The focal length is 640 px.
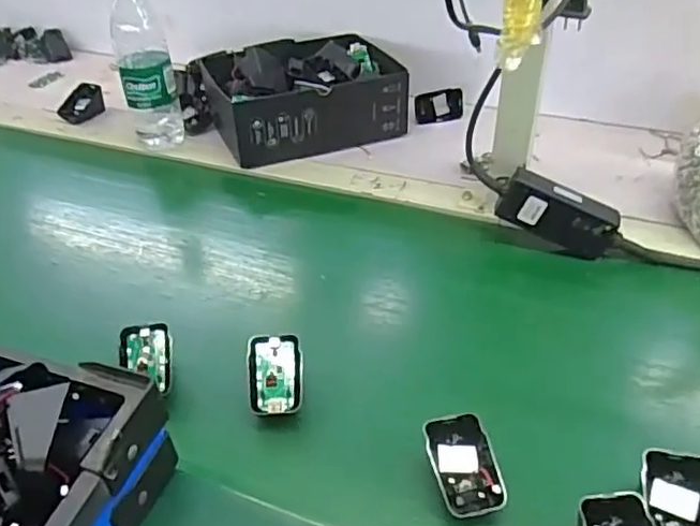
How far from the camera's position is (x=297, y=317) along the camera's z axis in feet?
2.05

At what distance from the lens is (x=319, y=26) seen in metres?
1.13

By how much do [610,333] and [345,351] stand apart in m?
0.29

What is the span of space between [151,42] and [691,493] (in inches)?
29.37

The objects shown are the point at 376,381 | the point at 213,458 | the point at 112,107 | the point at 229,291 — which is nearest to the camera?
the point at 213,458

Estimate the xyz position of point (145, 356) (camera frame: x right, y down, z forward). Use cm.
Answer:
(-17.5, 8.0, 54.3)

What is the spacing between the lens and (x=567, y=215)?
2.141 feet

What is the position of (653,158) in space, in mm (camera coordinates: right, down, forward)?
(386, -133, 826)

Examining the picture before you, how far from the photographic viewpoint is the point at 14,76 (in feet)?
3.65

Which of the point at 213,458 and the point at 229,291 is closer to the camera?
the point at 213,458

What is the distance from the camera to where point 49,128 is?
37.34 inches

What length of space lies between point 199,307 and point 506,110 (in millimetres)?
366

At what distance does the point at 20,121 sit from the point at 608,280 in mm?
860

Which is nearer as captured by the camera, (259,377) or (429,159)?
(259,377)

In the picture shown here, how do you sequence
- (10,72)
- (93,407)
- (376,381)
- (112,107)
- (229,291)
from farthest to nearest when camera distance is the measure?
(10,72), (112,107), (229,291), (376,381), (93,407)

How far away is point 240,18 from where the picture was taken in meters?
1.13

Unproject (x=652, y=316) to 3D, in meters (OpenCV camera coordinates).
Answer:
(0.317, 0.056, 0.680)

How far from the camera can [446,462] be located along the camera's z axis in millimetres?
474

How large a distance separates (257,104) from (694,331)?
55.4 cm

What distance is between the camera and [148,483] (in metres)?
0.45

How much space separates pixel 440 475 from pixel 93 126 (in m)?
0.75

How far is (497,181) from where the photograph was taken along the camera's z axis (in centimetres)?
67.2

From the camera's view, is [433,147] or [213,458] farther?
[433,147]
